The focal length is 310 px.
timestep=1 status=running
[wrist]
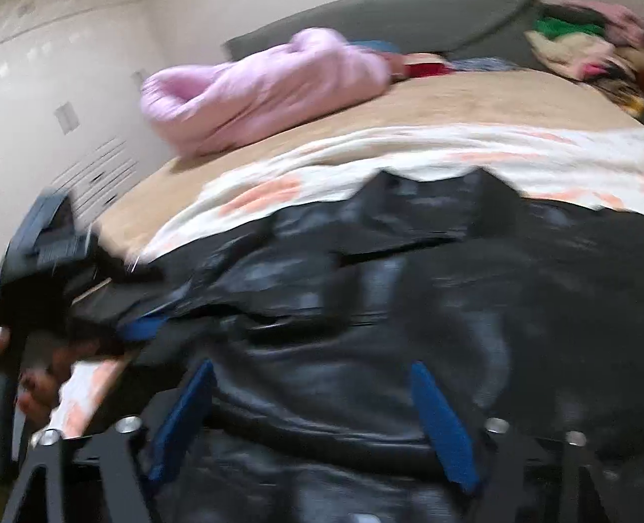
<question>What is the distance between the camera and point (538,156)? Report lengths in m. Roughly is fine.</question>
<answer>0.34 meters</answer>
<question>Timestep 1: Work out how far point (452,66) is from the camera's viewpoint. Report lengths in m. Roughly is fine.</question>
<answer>1.29 meters</answer>
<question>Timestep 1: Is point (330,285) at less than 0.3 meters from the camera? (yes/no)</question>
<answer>yes</answer>
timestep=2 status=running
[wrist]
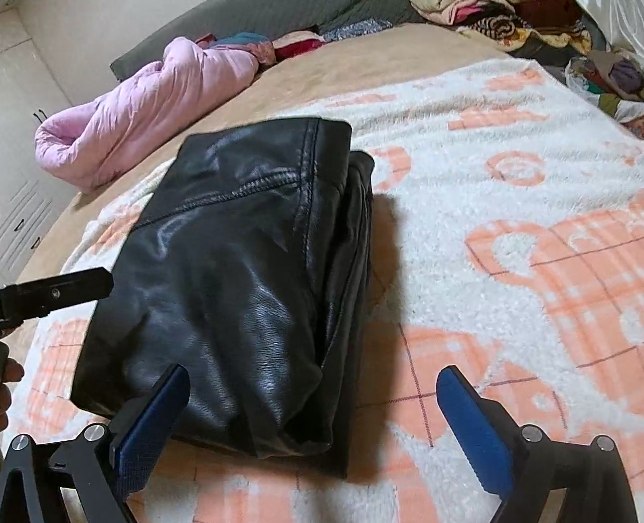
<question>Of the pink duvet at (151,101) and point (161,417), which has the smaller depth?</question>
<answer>point (161,417)</answer>
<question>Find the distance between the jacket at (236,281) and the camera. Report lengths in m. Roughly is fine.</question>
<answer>0.14 meters</answer>
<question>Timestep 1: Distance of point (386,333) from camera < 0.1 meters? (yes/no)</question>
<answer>no</answer>
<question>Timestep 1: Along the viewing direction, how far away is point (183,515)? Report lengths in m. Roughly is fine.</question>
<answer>0.12 meters</answer>
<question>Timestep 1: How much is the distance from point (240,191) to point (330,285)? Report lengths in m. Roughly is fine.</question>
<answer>0.34 meters</answer>
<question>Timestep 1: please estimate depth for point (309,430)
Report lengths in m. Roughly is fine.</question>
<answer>0.14 meters</answer>
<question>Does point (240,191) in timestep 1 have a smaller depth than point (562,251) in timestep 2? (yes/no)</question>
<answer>no</answer>
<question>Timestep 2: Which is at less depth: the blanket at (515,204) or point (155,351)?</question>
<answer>point (155,351)</answer>
